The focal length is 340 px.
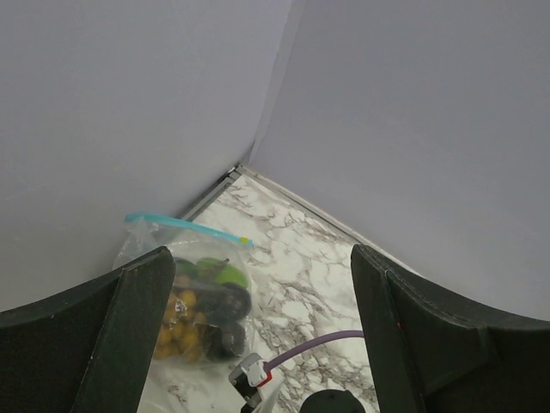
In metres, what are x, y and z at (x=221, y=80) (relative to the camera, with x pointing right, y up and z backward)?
(-0.088, 0.202, -0.519)

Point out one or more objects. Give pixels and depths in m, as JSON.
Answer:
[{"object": "teal zipper", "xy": [186, 224], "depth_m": 0.602}, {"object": "green fruit", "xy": [220, 272], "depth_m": 0.537}]

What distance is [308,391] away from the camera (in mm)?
534

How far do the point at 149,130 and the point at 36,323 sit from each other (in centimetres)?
39.4

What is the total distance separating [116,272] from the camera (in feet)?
0.351

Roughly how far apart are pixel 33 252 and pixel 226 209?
15.95 inches

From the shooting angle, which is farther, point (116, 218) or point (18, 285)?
point (116, 218)

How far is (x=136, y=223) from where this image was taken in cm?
51.4

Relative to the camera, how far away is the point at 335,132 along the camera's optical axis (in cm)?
72.2

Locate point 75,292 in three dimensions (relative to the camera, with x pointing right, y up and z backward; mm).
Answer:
(-55, -22, -91)

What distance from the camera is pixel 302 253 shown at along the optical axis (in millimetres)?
727

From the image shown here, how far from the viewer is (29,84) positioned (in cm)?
25.0

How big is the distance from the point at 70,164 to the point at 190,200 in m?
0.363

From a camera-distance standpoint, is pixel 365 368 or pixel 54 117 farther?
pixel 365 368

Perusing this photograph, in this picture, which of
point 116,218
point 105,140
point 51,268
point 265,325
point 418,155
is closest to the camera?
point 105,140

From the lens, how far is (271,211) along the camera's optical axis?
2.552 ft

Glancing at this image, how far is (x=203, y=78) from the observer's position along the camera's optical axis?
46.9cm

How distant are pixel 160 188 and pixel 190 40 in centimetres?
23.7
